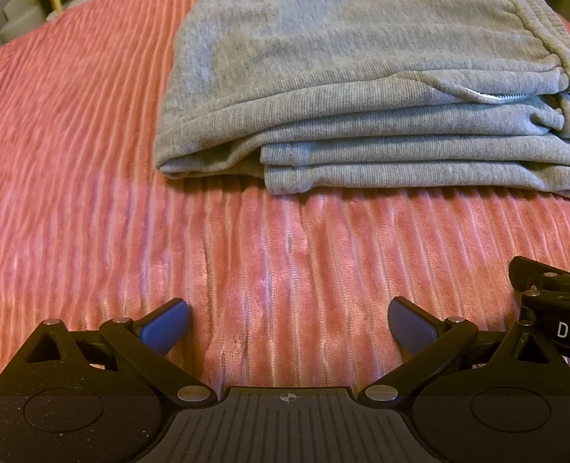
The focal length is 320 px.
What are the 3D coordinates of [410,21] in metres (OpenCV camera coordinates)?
(0.078, -0.131, 0.156)

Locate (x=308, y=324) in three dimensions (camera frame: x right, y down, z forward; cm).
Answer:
(1.0, 4.0, 13.2)

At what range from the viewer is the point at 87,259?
0.15 m

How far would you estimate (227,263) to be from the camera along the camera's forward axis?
14.9cm

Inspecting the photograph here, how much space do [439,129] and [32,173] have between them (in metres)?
0.27

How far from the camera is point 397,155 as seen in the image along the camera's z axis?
0.15 meters

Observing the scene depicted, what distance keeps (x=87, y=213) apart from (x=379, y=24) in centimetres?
20.7

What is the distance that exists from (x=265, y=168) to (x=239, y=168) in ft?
0.05

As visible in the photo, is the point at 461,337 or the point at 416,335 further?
the point at 416,335

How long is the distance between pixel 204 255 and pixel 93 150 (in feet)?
0.41

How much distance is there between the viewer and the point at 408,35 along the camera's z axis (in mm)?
145

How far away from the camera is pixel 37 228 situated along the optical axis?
160 mm

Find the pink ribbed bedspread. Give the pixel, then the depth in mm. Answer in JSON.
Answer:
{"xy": [73, 155], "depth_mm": 187}

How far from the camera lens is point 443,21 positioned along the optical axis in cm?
15.5

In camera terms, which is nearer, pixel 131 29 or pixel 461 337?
pixel 461 337

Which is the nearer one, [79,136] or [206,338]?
[206,338]

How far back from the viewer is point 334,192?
163 mm

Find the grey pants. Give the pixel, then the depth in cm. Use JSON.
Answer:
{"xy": [350, 70], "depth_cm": 13.6}

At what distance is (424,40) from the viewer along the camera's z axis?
0.470 feet
